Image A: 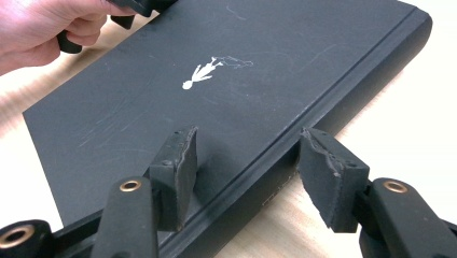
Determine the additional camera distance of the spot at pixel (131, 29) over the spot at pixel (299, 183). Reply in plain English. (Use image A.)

Approximately 11.4 centimetres.

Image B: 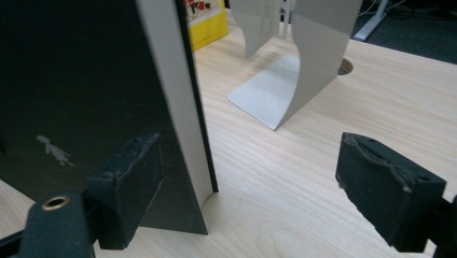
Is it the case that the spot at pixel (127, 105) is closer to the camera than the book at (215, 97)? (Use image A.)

no

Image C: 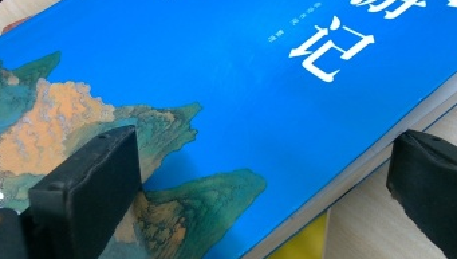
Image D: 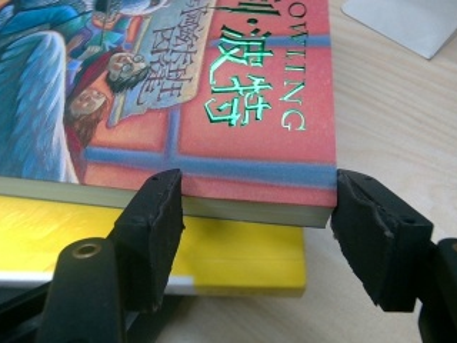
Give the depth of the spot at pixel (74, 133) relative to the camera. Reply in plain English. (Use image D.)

10.9 centimetres from the camera.

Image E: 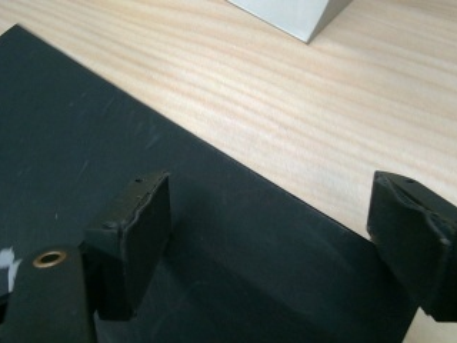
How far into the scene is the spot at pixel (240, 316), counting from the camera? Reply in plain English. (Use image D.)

Roughly 14.6 centimetres from the viewpoint.

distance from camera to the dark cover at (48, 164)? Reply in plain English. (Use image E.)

It's roughly 16.7 centimetres from the lens.

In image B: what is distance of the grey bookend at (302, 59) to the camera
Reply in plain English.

Looks like 21.5 centimetres.

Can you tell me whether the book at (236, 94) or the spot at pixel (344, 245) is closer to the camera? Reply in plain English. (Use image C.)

The book at (236, 94) is closest.

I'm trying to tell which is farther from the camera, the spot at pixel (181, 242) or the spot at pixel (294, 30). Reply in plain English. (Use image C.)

Looks like the spot at pixel (294, 30).

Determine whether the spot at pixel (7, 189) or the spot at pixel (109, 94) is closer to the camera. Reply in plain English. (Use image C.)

Pretty sure it's the spot at pixel (7, 189).

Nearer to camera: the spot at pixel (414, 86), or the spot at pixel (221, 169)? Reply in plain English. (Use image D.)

I'd say the spot at pixel (221, 169).

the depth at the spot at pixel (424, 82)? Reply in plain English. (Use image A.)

14.5 centimetres from the camera.

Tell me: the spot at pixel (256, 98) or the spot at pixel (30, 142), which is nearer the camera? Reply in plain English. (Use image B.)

The closer one is the spot at pixel (30, 142).

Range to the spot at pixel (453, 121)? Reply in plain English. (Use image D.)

It's about 19.3 centimetres away.

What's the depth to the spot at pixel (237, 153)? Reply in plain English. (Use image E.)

Somewhere near 15.7 centimetres.

